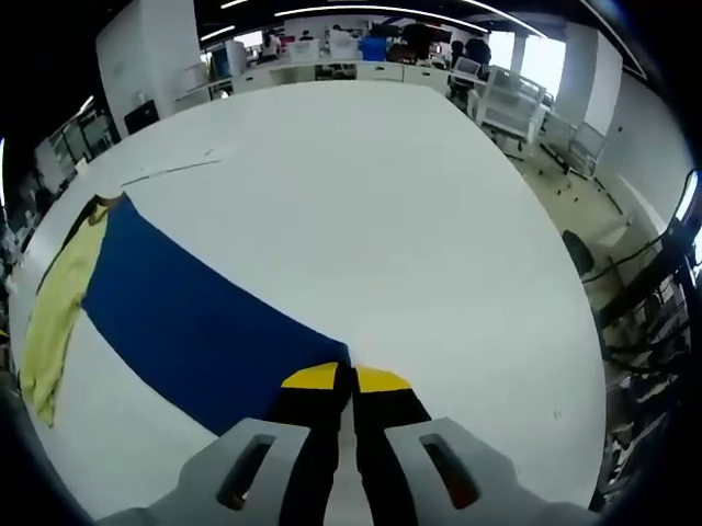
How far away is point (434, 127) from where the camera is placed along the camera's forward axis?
315 mm

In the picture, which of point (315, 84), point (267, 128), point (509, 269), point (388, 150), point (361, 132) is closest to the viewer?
point (509, 269)

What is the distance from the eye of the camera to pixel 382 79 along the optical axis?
1.473 m

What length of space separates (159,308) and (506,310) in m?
0.254

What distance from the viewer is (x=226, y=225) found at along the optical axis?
186 millimetres

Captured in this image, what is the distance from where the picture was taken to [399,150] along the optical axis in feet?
0.838

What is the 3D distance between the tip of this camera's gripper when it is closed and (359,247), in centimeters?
7.7

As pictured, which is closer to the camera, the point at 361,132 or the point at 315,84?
the point at 361,132

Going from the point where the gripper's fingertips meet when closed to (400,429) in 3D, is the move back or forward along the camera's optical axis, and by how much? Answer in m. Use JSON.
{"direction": "back", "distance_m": 0.073}

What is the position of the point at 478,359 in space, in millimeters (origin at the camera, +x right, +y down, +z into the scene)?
(77, 56, 112)

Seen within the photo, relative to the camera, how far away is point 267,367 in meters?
0.117

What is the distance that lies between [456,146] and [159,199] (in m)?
0.419

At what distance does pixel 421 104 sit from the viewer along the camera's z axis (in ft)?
1.353

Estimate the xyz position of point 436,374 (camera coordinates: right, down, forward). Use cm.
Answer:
(4.9, 6.0, 11.0)

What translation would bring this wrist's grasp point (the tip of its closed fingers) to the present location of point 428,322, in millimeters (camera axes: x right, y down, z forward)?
(37, -21, 1)

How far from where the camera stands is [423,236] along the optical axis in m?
0.170

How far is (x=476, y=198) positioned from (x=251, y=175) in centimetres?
24.1

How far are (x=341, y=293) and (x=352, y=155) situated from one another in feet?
0.589

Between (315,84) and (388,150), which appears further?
(315,84)

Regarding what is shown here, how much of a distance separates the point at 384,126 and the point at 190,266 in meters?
0.320

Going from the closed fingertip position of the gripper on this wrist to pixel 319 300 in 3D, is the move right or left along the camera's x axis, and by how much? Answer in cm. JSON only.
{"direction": "left", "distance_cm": 2.8}

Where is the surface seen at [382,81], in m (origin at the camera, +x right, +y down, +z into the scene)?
(0.121, -0.621, 0.603)

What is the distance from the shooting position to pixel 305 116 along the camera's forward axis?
35.2 cm

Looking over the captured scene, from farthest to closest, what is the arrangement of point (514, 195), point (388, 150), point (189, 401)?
point (388, 150), point (514, 195), point (189, 401)

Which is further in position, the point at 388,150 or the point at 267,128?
the point at 267,128

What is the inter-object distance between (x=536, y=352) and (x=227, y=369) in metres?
0.198

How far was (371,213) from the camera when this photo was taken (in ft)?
0.611
